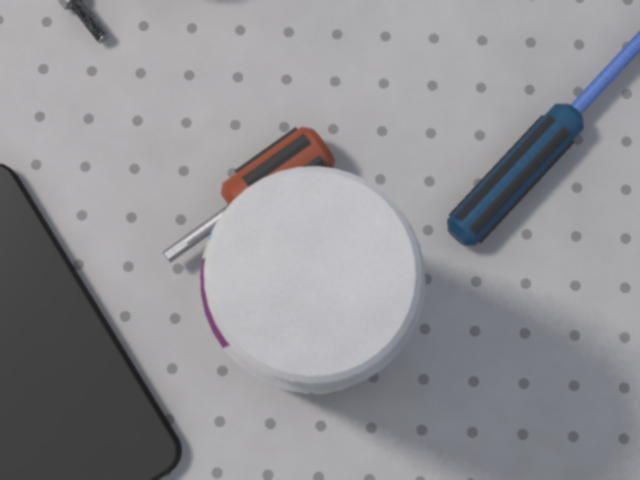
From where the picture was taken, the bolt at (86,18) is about 19.7 inches away.
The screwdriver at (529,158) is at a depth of 19.0 inches.
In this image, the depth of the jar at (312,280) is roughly 14.0 inches.
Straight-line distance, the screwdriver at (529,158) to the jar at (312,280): 6.4 inches.
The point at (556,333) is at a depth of 19.3 inches.
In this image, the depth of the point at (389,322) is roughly 13.9 inches.
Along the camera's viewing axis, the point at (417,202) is 19.6 inches out.
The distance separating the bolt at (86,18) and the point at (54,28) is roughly 0.7 inches.
